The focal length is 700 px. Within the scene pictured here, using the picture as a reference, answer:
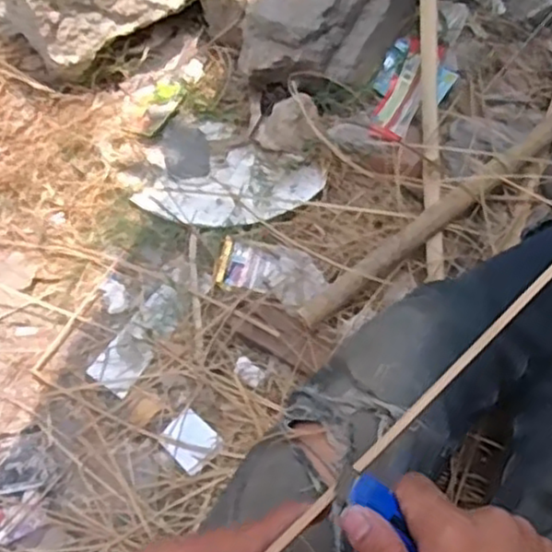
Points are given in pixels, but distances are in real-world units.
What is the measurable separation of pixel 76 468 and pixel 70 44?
57.8 cm

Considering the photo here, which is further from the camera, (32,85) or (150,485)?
(32,85)

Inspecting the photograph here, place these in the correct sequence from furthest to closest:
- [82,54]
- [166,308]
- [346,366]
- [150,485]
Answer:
[82,54], [166,308], [150,485], [346,366]

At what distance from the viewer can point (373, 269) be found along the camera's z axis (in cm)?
86.1

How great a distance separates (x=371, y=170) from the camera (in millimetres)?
922

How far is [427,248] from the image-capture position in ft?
2.91

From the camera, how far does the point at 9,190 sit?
40.73 inches

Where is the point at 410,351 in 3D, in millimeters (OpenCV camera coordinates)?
(104, 58, 532)

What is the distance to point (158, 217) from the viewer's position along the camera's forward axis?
0.99 metres

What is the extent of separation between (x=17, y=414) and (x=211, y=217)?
35.5cm

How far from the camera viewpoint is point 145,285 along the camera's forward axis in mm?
948

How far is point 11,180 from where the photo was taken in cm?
103.9

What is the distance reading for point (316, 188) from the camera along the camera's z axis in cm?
98.1

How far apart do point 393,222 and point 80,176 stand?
45.9 centimetres

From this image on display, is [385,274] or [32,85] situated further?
[32,85]

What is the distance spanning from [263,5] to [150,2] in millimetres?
171

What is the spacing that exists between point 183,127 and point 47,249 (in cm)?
25.8

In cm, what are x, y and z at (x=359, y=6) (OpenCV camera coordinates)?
(11.6, -37.1, 96.6)

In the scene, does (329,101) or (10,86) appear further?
(10,86)

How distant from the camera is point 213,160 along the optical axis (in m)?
1.03

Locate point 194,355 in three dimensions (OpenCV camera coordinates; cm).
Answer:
(-10.1, 10.0, 89.0)

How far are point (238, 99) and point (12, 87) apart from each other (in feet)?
1.20

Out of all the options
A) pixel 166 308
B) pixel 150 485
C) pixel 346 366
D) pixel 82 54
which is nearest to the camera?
pixel 346 366
